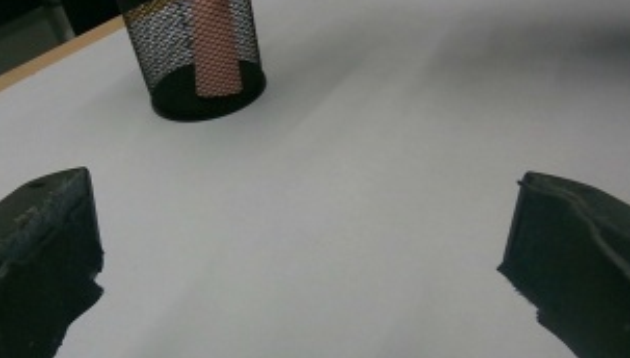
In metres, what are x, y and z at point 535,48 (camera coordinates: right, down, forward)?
(0.150, -0.088, 0.330)

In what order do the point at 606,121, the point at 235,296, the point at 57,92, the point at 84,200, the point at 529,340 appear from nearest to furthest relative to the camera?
the point at 84,200
the point at 529,340
the point at 235,296
the point at 606,121
the point at 57,92

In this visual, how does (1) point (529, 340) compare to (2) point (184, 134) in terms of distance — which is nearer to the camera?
(1) point (529, 340)

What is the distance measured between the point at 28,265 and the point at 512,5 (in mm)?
419

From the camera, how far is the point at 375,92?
0.993 ft

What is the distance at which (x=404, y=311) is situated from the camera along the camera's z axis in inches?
6.65

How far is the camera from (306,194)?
0.227m

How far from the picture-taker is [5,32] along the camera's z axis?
1.530 metres

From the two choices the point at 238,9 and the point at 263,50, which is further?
the point at 263,50

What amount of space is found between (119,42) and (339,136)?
0.939ft

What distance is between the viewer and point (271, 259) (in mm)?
195

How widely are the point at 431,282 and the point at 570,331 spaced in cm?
10.0

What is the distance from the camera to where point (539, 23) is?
1.189 ft

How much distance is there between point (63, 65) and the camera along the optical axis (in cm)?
40.4

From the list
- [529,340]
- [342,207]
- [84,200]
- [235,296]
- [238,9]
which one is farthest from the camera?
[238,9]

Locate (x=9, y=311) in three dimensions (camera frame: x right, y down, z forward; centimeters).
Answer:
(-4.7, 2.0, 6.4)

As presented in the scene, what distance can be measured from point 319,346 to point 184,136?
0.568 ft

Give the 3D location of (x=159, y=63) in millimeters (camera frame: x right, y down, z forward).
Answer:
(-98, -72, 279)

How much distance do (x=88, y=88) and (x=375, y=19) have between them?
247 mm

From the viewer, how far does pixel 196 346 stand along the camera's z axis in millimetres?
162

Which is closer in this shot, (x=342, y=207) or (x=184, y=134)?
(x=342, y=207)

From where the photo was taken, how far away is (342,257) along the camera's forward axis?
0.631 feet

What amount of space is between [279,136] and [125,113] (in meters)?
0.125
